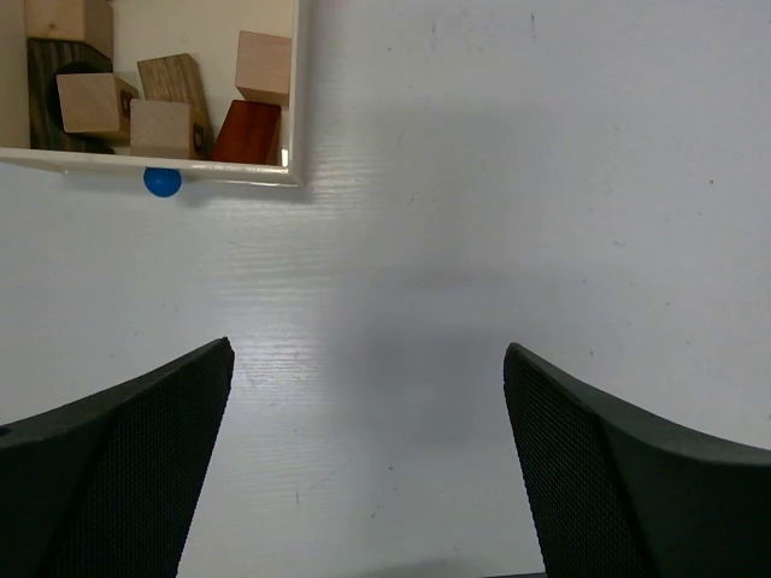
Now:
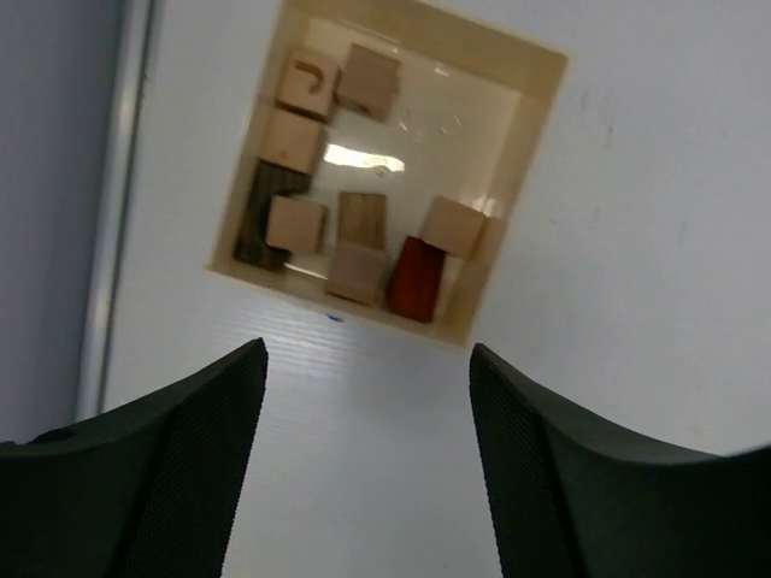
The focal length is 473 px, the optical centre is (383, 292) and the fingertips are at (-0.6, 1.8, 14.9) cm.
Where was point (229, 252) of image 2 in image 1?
[24, 145]
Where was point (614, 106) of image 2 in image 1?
out of view
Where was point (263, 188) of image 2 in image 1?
[41, 68]
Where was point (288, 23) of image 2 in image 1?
out of view
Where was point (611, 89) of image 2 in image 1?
out of view
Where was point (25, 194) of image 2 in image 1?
out of view
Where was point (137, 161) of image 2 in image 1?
out of view
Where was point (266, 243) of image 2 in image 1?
[65, 131]
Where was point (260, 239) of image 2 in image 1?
[57, 128]
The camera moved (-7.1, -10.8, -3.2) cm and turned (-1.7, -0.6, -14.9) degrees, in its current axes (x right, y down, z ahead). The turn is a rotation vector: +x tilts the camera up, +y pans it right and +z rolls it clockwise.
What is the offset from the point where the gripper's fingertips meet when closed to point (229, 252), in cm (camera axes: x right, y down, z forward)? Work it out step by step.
In image 1: (24, 145)
Lens distortion: small
With the camera's turn undone = (24, 145) rotated by (1.7, 0.6, 14.9) degrees = (79, 43)
Disparity in y = 43 - 252 = -209 px
Pixels from centre = 43 - 292 = -249 px
Depth = (focal length · move down - pixels from centre · move ahead) / disparity = (473 · (-10.8) - (-249) · (-3.2)) / (-209) = (-5108.4 - 796.8) / (-209) = -5905.2 / (-209) = 28.3 cm
Right of the camera = (x - centre x) · depth / focal length = (229 - 383) · 28.3 / 473 = -9.2 cm
Down from the camera = (y - centre y) · depth / focal length = (252 - 292) · 28.3 / 473 = -2.4 cm
Offset = (right, down, depth) - fingertips = (-9.2, -2.4, 28.3) - (-0.6, 1.8, 14.9) = (-8.6, -4.2, 13.4) cm
Would the fingertips close on that exact spot? no
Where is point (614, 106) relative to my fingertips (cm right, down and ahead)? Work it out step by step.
In image 1: out of view, so can't triangulate
Depth by eye ≈ 31.0 cm
Right of the camera ≈ 15.3 cm
Down from the camera ≈ -12.3 cm
Offset = (right, down, depth) - fingertips = (15.3, -12.3, 31.0) - (-0.6, 1.8, 14.9) = (15.9, -14.1, 16.1) cm
Would the fingertips close on that exact spot? no
